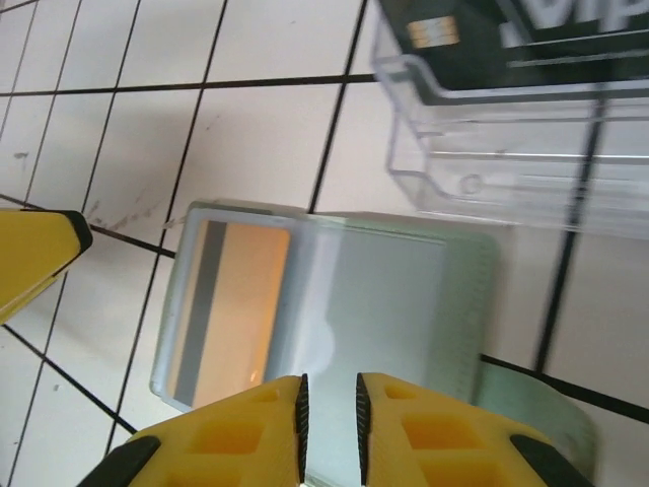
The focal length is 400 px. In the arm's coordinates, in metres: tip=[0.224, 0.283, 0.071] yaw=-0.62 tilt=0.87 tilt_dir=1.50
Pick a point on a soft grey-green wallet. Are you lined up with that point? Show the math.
Soft grey-green wallet: pixel (406, 304)
Where the gripper would land if lowered vertically: (413, 379)
Gap right in the picture ≈ 0.000 m
Gap up in the picture ≈ 0.026 m
Picture right, in the arm's axes = (cos(yaw), sin(yaw)) = (cos(-0.62), sin(-0.62)) = (0.814, -0.581)
Picture up, in the arm's axes = (-sin(yaw), cos(yaw)) = (0.581, 0.814)
Move = gap right · picture right + gap up · picture up = 0.000 · (0.814, -0.581) + 0.026 · (0.581, 0.814) = (0.015, 0.021) m
Target = tip + move = (0.224, 0.283) + (0.015, 0.021) = (0.239, 0.304) m
Distance to move = √(0.015² + 0.021²) = 0.026 m
Lined up (within 0.02 m)? 0.026 ≥ 0.02, so no
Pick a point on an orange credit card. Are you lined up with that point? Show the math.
Orange credit card: pixel (238, 304)
Where the gripper would land if lowered vertically: (413, 379)
Gap right in the picture ≈ -0.077 m
Gap up in the picture ≈ 0.031 m
Picture right, in the arm's axes = (cos(yaw), sin(yaw)) = (cos(-0.62), sin(-0.62)) = (0.814, -0.581)
Picture up, in the arm's axes = (-sin(yaw), cos(yaw)) = (0.581, 0.814)
Move = gap right · picture right + gap up · picture up = -0.077 · (0.814, -0.581) + 0.031 · (0.581, 0.814) = (-0.045, 0.070) m
Target = tip + move = (0.224, 0.283) + (-0.045, 0.070) = (0.179, 0.353) m
Distance to move = √((-0.045)² + 0.070²) = 0.083 m
Lined up (within 0.02 m)? 0.083 ≥ 0.02, so no
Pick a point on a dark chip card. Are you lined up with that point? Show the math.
Dark chip card: pixel (477, 41)
Where the gripper would land if lowered vertically: (413, 379)
Gap right in the picture ≈ 0.040 m
Gap up in the picture ≈ 0.085 m
Picture right, in the arm's axes = (cos(yaw), sin(yaw)) = (cos(-0.62), sin(-0.62)) = (0.814, -0.581)
Picture up, in the arm's axes = (-sin(yaw), cos(yaw)) = (0.581, 0.814)
Move = gap right · picture right + gap up · picture up = 0.040 · (0.814, -0.581) + 0.085 · (0.581, 0.814) = (0.082, 0.046) m
Target = tip + move = (0.224, 0.283) + (0.082, 0.046) = (0.306, 0.329) m
Distance to move = √(0.082² + 0.046²) = 0.094 m
Lined up (within 0.02 m)? 0.094 ≥ 0.02, so no
